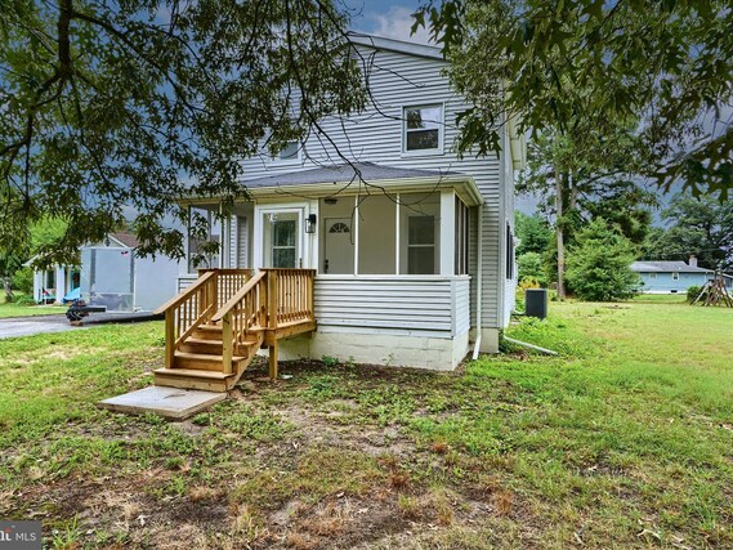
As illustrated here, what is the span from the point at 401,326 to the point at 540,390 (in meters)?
2.34

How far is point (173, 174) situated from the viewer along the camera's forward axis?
3.89m

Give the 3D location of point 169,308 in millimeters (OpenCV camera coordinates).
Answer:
(-2577, 437, 5719)

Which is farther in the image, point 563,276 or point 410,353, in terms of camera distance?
point 563,276

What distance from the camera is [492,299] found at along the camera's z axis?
8918 mm

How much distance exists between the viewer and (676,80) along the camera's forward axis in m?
4.18

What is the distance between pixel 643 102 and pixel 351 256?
21.4 ft

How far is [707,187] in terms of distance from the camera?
2.00 meters

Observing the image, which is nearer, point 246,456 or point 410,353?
point 246,456

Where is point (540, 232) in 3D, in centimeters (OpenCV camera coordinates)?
(1344, -329, 3393)

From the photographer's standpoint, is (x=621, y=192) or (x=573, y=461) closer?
(x=573, y=461)

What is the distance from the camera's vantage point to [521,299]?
68.5 feet

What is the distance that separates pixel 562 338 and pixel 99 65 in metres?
10.5

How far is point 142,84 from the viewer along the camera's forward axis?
3706mm

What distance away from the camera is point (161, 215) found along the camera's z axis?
3840mm

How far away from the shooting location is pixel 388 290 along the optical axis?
7.29 m

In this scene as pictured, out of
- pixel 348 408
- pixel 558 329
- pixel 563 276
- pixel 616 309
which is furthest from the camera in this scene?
pixel 563 276

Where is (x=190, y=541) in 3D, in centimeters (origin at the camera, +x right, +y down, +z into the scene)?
(-103, 156, 256)

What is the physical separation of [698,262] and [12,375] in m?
54.4

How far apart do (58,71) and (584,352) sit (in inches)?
370

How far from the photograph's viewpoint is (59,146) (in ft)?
11.5

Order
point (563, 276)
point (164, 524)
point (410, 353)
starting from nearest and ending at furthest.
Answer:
point (164, 524)
point (410, 353)
point (563, 276)

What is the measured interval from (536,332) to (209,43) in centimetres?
1002
